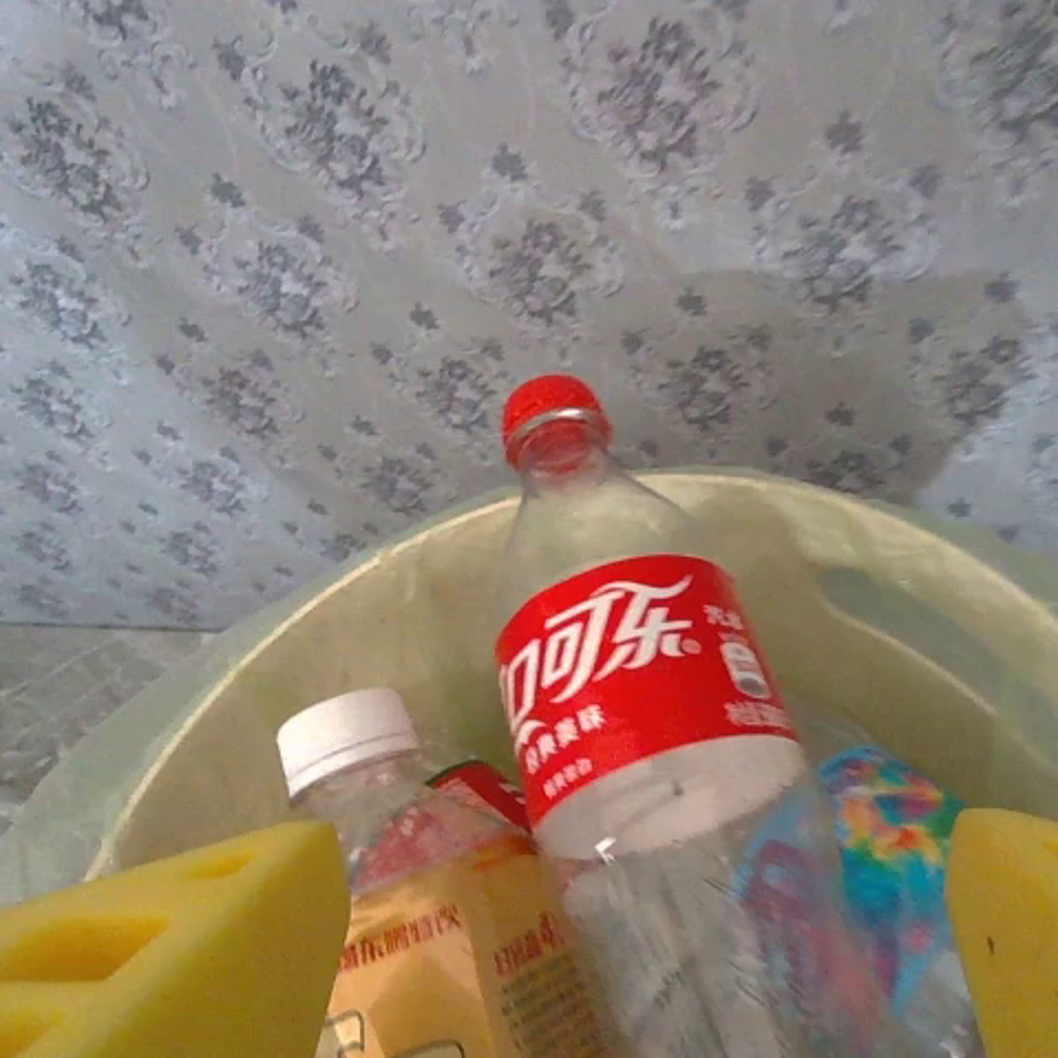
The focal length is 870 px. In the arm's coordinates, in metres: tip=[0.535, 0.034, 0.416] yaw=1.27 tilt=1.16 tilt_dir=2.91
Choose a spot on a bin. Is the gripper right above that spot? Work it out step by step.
Bin: pixel (1010, 672)
Going straight down, the gripper lands at: (721, 1021)
Error right in the picture: about 0.078 m
Error up in the picture: about 0.082 m
Picture right, in the arm's axes = (cos(yaw), sin(yaw)) = (cos(1.27), sin(1.27)) = (0.296, 0.955)
Picture up, in the arm's axes = (-sin(yaw), cos(yaw)) = (-0.955, 0.296)
Move = error right * picture right + error up * picture up = 0.078 * (0.296, 0.955) + 0.082 * (-0.955, 0.296) = (-0.055, 0.099) m
Target = tip + move = (0.535, 0.034) + (-0.055, 0.099) = (0.480, 0.133) m
Distance to move = sqrt((-0.055)^2 + 0.099^2) = 0.113 m
Lined up (within 0.02 m)? 0.113 >= 0.02, so no
